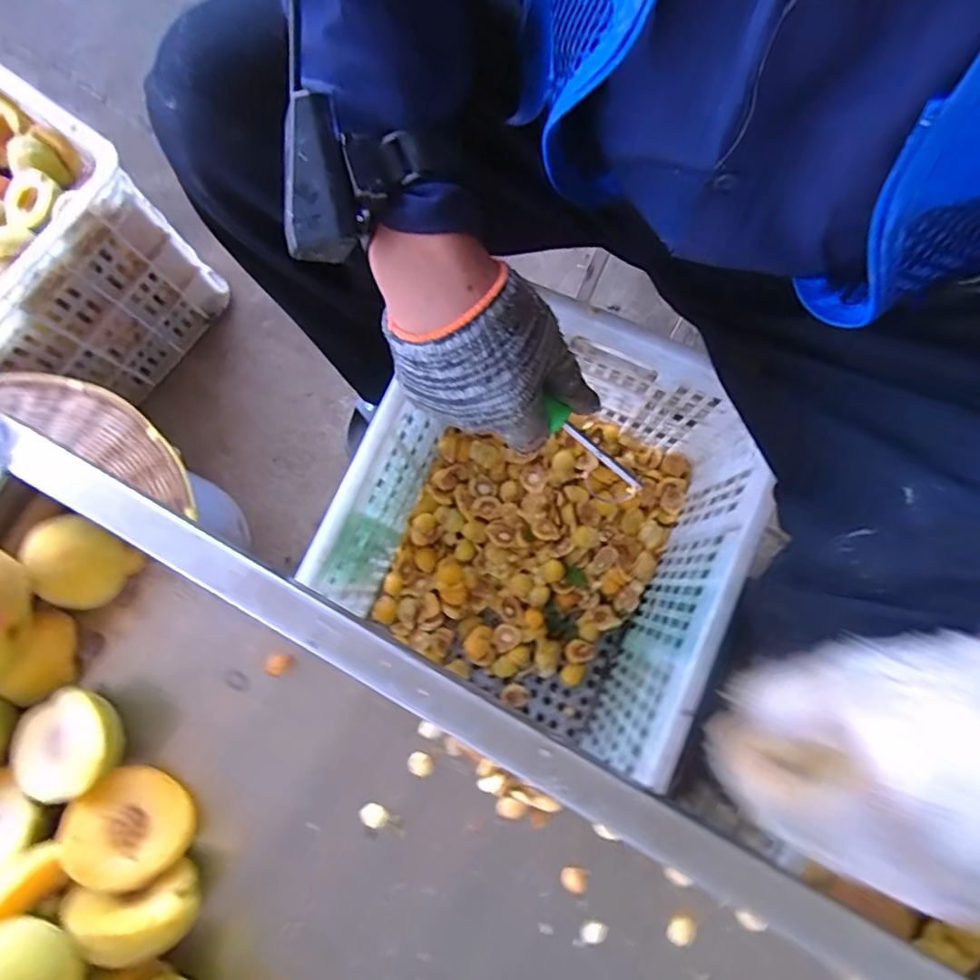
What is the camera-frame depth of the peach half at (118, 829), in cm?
33.9
